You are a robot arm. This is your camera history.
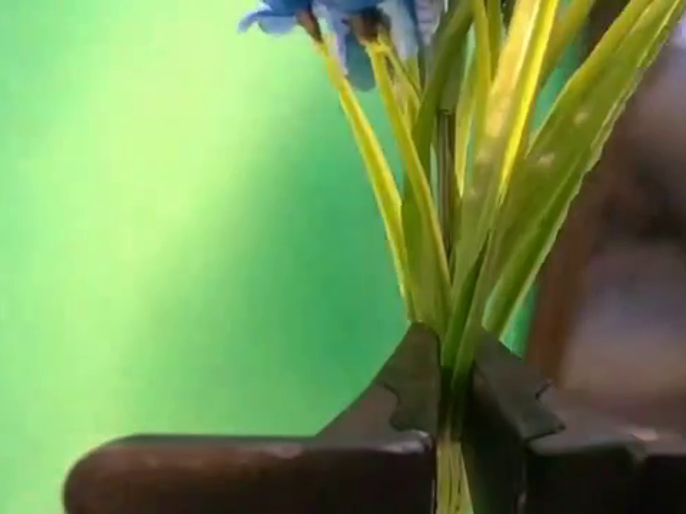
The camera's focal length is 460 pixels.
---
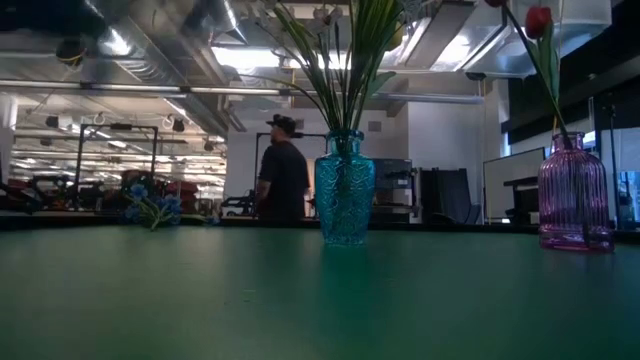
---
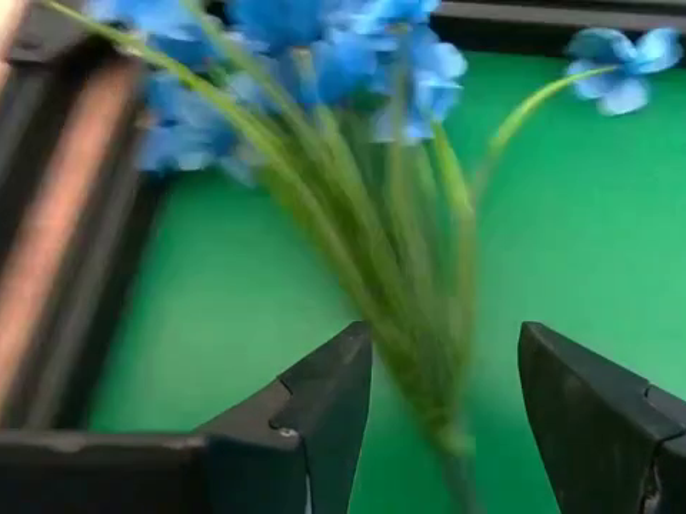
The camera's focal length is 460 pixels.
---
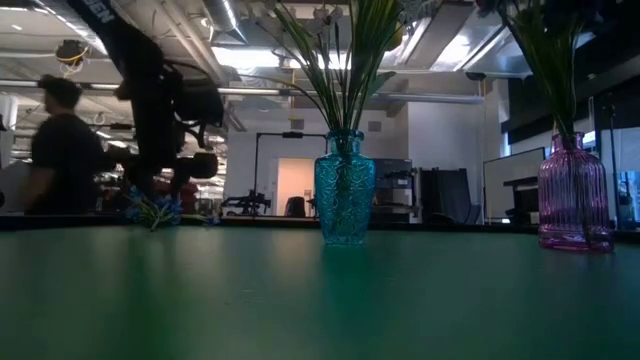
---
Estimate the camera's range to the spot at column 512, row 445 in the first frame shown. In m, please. The distance from the camera to the spot at column 512, row 445 in the first frame shown is 0.055 meters.
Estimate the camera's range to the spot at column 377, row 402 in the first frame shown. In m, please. The picture puts the spot at column 377, row 402 in the first frame shown at a depth of 0.066 meters.
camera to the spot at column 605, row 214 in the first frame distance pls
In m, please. The depth at the spot at column 605, row 214 in the first frame is 0.214 meters.
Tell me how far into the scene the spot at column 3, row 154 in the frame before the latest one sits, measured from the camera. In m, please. The spot at column 3, row 154 in the frame before the latest one appears at a camera distance of 0.199 meters.
